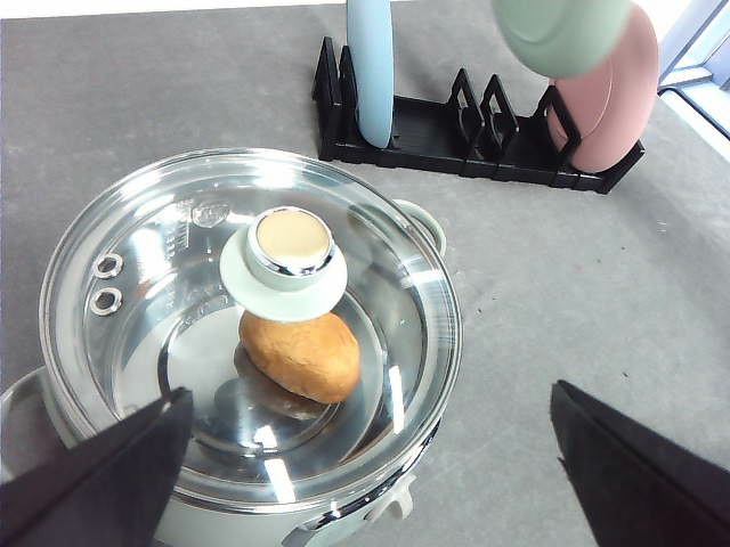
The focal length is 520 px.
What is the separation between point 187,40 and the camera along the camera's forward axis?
2.176ft

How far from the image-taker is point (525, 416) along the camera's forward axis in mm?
486

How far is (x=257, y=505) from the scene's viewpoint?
250 mm

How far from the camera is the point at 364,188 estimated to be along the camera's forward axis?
389 mm

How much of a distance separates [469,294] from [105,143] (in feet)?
1.327

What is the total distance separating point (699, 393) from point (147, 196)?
57.7 cm

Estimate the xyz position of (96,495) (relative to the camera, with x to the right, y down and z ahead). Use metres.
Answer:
(-0.046, 0.037, 0.085)

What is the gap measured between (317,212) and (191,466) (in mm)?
198

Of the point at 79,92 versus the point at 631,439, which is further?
the point at 79,92

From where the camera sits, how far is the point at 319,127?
637 millimetres

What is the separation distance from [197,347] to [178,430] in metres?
0.306

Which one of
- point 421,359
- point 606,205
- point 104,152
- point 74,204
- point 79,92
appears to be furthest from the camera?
point 606,205

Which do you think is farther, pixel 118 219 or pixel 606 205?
pixel 606 205

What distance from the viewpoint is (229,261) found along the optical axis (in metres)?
0.288

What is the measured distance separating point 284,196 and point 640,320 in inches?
17.53

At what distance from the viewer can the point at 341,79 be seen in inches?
23.81

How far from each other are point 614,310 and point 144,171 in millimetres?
511

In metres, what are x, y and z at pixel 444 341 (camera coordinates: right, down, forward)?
(0.044, 0.046, 0.349)

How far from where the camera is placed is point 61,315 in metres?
0.278

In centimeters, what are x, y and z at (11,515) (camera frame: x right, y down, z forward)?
(-5.2, 3.4, 7.3)

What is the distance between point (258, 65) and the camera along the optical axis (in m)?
0.675

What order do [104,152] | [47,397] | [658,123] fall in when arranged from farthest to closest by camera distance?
[658,123], [104,152], [47,397]

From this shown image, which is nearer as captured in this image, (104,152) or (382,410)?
(382,410)
